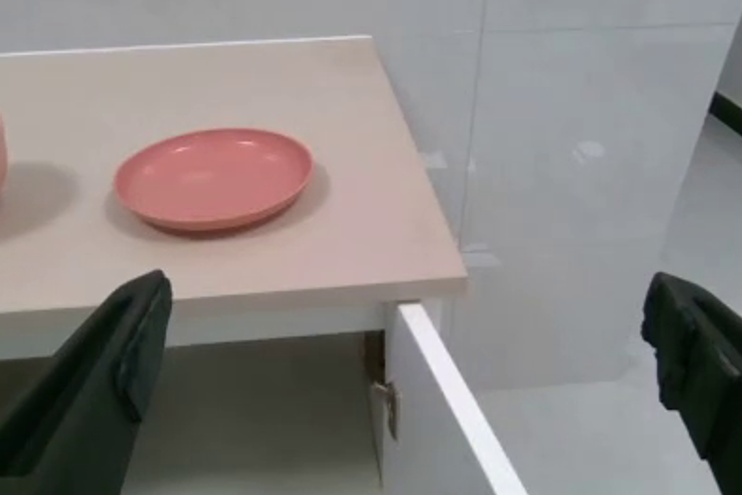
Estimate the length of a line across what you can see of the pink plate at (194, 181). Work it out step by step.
Real size: about 16.1 cm
Edges: (115, 188), (309, 172)
Apparent size = sqrt((309 - 115)^2 + (188 - 172)^2) = 195 px
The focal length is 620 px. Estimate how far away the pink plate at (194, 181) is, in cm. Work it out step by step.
Depth = focal length * real size / apparent size = 620 * 16.1 / 195 = 51.2 cm
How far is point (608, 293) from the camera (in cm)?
128.0
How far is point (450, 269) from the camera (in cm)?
44.0
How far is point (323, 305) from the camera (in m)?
0.437
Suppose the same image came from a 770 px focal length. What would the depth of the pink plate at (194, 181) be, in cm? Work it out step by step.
Depth = focal length * real size / apparent size = 770 * 16.1 / 195 = 63.6 cm
